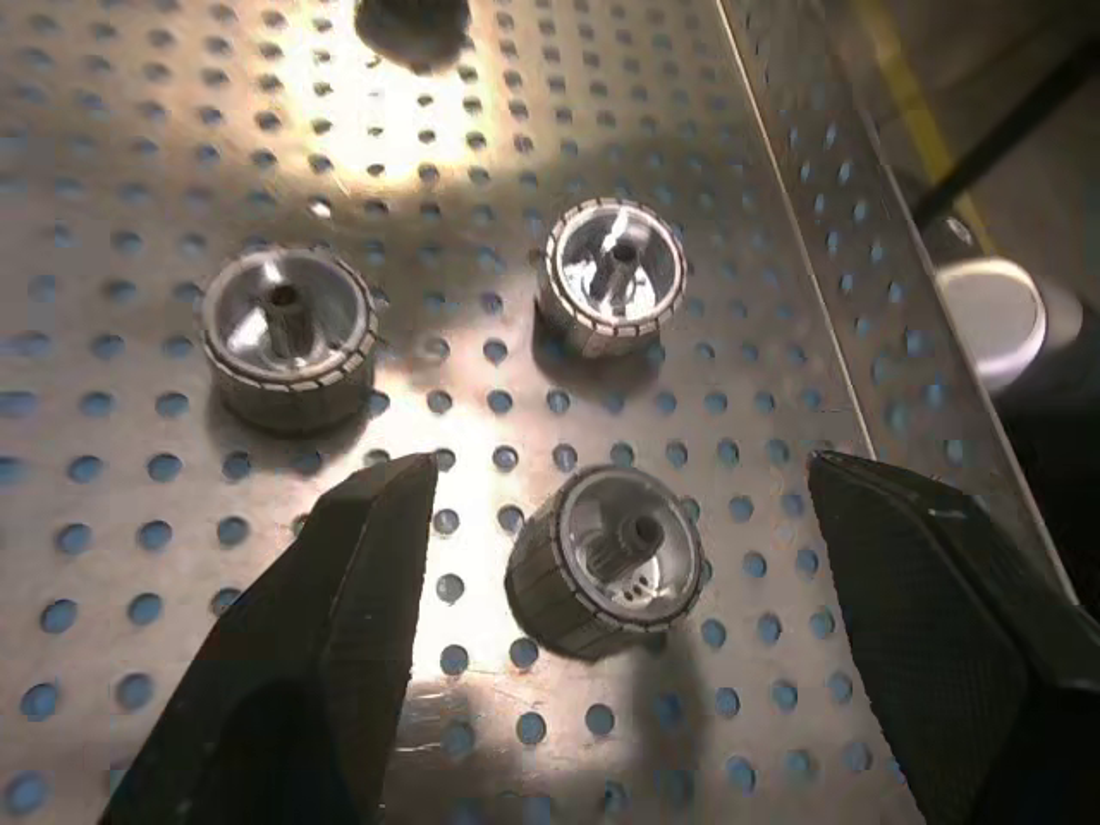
Give me the width of the faceted metal roller located at 605,566, please. Use a full sentence. -> The width of the faceted metal roller located at 605,566 is 4.3cm.
So how far away from us is the faceted metal roller located at 605,566 in this picture? Use a full sentence. -> The estimated depth of the faceted metal roller located at 605,566 from the camera is 13.6cm.
